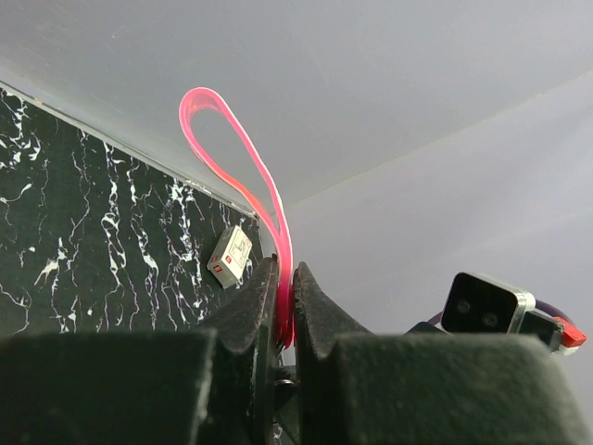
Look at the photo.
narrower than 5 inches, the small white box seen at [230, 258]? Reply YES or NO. YES.
